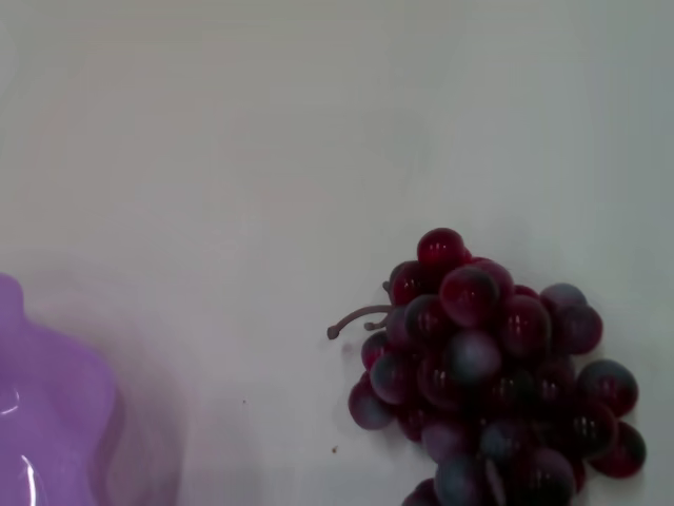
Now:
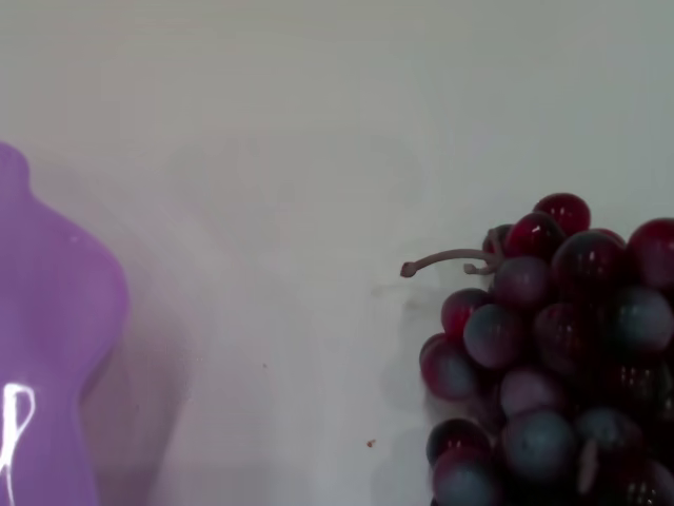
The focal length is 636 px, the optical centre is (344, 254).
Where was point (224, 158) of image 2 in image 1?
[184, 224]
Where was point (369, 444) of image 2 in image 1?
[333, 450]
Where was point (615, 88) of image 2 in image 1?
[507, 83]
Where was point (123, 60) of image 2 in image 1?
[86, 151]
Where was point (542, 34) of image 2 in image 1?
[439, 43]
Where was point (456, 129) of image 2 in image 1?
[374, 154]
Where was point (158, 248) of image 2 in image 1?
[143, 317]
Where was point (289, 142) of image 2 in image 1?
[235, 198]
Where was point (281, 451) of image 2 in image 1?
[266, 470]
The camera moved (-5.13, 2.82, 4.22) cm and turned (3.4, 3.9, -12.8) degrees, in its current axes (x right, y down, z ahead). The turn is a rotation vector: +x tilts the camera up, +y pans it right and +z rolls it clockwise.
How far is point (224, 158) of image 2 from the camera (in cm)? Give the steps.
Match in image 1: (184, 224)
Lens distortion: small
Without the rotation = (184, 224) rotated by (-3.4, -3.9, 12.8) degrees = (145, 221)
Disparity in x = 145 − 224 = -79 px
Pixels from centre = 145 − 344 = -199 px
Depth = (focal length × move right − pixels from centre × move ahead) ÷ disparity = (636 × (-5.13) − (-199) × 4.22) ÷ (-79) = (-3262.68 − (-839.78)) ÷ (-79) = -2422.9 ÷ (-79) = 30.7 cm
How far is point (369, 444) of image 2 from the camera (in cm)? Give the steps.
Match in image 1: (333, 450)
Lens distortion: small
Without the rotation = (333, 450) rotated by (-3.4, -3.9, 12.8) degrees = (241, 481)
Disparity in x = 241 − 369 = -128 px
Pixels from centre = 241 − 344 = -103 px
Depth = (focal length × move right − pixels from centre × move ahead) ÷ disparity = (636 × (-5.13) − (-103) × 4.22) ÷ (-128) = (-3262.68 − (-434.66)) ÷ (-128) = -2828.02 ÷ (-128) = 22.1 cm
